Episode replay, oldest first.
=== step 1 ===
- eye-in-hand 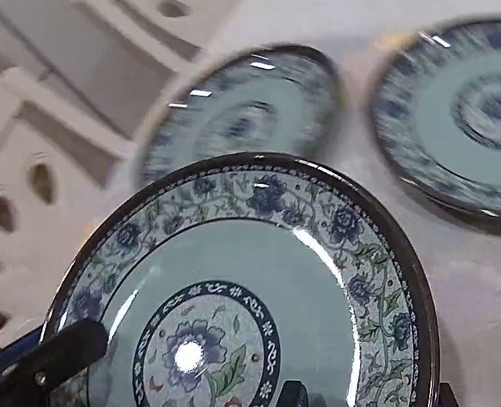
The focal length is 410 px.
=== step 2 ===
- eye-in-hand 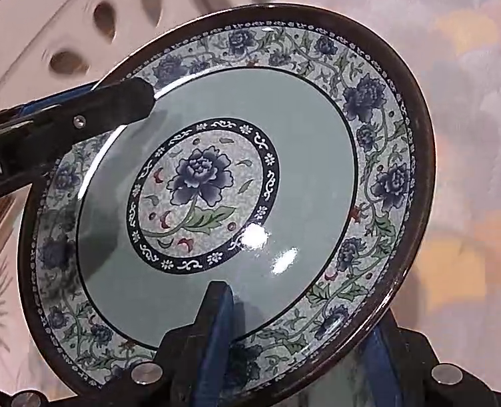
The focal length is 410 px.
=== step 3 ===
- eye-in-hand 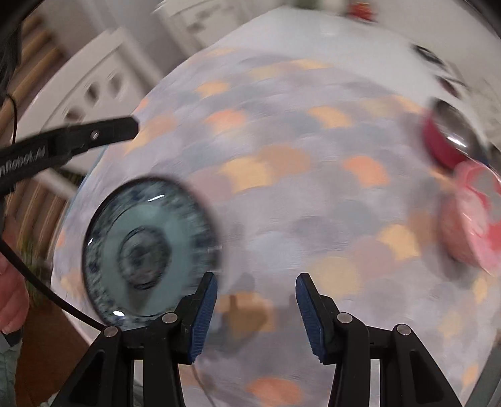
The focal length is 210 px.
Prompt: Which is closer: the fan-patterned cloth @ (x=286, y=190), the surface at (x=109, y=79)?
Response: fan-patterned cloth @ (x=286, y=190)

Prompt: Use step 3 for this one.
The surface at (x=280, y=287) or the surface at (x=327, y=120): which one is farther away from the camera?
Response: surface at (x=327, y=120)

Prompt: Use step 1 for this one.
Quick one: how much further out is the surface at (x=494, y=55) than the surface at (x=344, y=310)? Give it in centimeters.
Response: 10.8

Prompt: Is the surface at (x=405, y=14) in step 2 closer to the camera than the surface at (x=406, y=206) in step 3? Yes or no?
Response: No.

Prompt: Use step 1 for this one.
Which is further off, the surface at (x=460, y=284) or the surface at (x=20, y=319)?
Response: surface at (x=20, y=319)

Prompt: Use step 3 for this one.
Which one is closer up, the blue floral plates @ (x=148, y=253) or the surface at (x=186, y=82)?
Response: blue floral plates @ (x=148, y=253)

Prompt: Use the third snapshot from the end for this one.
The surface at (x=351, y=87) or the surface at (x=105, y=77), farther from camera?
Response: surface at (x=105, y=77)

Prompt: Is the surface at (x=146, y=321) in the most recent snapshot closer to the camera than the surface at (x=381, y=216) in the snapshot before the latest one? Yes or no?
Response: No.

